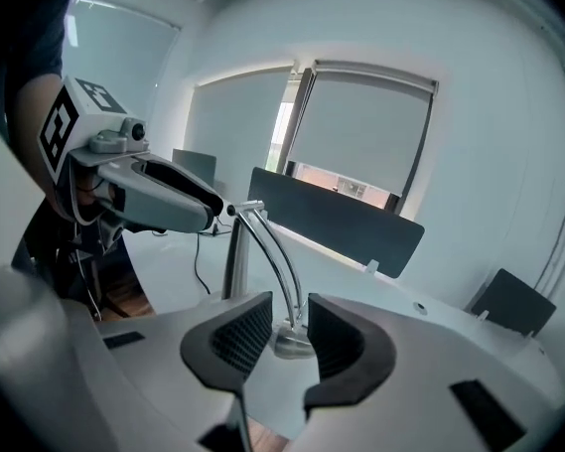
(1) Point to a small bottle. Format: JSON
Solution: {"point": null}
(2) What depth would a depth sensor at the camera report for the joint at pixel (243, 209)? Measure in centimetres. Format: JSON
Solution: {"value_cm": 16.1}
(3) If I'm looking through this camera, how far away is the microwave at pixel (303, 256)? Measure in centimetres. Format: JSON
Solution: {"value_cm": null}
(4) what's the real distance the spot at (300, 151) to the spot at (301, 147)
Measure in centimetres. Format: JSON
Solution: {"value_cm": 2.6}
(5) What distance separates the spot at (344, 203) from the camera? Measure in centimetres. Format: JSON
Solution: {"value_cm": 55.2}
